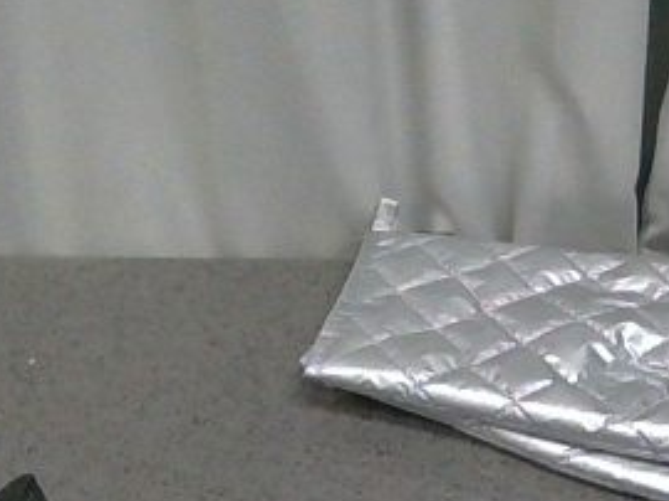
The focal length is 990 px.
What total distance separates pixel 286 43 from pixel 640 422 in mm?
287

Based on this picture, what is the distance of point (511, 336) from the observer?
511mm

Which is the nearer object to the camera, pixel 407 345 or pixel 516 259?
pixel 407 345

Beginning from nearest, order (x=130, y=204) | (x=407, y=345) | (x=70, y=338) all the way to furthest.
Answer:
1. (x=407, y=345)
2. (x=70, y=338)
3. (x=130, y=204)

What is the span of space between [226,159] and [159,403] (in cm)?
16.7

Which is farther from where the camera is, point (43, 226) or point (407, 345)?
point (43, 226)

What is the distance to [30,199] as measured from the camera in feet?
2.066

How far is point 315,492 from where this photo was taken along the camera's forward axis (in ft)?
1.513

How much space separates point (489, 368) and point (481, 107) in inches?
7.11

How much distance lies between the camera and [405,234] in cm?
59.3

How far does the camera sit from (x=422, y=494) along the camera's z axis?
462 millimetres

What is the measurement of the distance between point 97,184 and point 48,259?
2.57 inches

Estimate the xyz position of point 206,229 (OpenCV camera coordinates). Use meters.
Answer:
(-0.081, -0.013, 0.639)

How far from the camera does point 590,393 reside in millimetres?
475

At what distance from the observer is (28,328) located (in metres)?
0.576

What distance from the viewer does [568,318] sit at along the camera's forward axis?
52.4 centimetres

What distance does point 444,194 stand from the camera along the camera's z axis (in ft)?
2.038

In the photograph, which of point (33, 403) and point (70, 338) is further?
point (70, 338)

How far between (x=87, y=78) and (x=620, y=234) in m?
0.340

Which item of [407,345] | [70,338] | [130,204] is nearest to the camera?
[407,345]

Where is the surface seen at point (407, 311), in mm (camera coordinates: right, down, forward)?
(39, 33, 527)

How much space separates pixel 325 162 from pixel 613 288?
0.189m

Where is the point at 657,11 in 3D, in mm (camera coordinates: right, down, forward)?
(185, -136, 569)
